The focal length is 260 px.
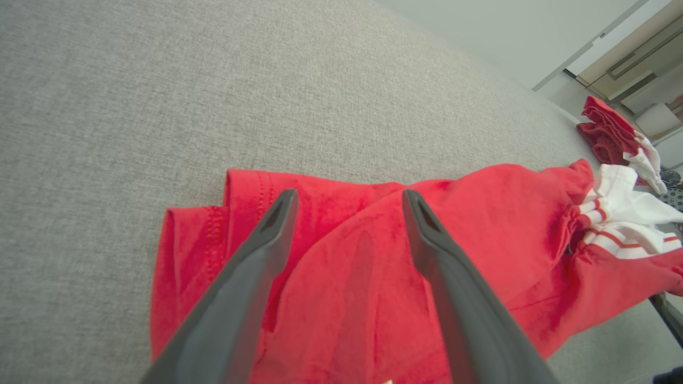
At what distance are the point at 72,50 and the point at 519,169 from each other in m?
0.289

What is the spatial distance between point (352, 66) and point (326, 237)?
0.148m

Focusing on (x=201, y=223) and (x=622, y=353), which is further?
(x=622, y=353)

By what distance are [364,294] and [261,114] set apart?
11.3cm

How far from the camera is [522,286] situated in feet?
0.539

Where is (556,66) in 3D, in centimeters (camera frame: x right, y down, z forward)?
(62.6, -34.9, 73.2)

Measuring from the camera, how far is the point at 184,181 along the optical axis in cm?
12.0

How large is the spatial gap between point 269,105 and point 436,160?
0.418 ft

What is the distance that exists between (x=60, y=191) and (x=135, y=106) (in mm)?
49

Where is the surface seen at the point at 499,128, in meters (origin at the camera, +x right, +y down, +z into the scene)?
(0.167, -0.061, 0.274)

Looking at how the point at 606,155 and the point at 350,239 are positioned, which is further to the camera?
the point at 606,155

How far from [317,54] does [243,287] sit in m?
0.182

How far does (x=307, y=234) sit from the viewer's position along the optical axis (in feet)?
0.405

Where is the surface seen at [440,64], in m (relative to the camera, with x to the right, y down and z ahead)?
(0.111, -0.136, 0.290)

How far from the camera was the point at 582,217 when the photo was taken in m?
0.206

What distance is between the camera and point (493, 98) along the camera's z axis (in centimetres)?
31.2

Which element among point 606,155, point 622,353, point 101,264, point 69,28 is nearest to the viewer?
point 101,264

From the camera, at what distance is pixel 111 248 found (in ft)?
0.330

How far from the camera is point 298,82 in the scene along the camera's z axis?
174 millimetres

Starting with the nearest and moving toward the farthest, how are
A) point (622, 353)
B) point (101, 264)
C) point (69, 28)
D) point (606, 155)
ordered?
point (101, 264) → point (69, 28) → point (622, 353) → point (606, 155)

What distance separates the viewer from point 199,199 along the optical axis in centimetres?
12.0

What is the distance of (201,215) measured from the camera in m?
0.104

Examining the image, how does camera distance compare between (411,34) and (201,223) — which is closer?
(201,223)
